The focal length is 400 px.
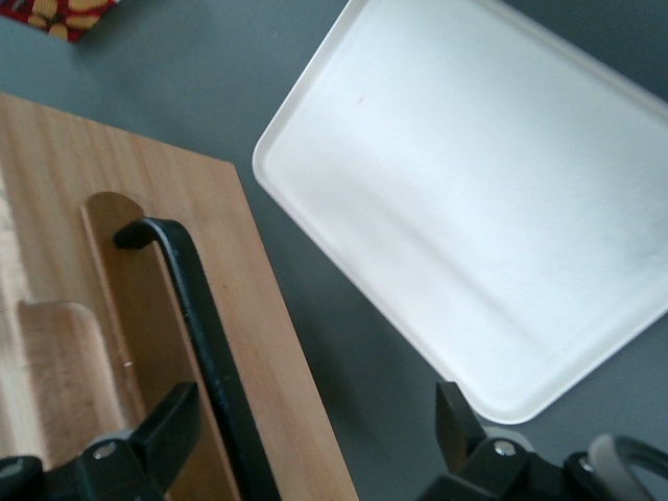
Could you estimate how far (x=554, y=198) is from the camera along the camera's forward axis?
1.080ft

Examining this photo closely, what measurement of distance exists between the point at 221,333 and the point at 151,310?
0.03 metres

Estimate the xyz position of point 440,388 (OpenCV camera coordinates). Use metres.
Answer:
(0.033, 0.045, 0.131)

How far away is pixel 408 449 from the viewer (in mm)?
390

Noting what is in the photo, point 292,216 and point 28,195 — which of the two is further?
point 292,216

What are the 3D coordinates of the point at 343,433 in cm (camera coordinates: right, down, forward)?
(0.5, 19.2, 42.1)

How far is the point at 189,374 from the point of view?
17.7 cm

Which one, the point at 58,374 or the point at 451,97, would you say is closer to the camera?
the point at 58,374

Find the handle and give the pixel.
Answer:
(214, 346)

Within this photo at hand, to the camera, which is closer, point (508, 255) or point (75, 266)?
point (75, 266)

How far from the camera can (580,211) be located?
1.054 ft

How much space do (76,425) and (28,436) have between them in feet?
0.06

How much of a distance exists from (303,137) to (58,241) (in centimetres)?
30.1

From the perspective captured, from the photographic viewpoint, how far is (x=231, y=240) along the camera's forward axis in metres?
0.27

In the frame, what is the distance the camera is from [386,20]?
0.39m

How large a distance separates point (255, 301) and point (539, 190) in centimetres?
24.8

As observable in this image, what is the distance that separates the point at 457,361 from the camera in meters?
0.37

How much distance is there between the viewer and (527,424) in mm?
343
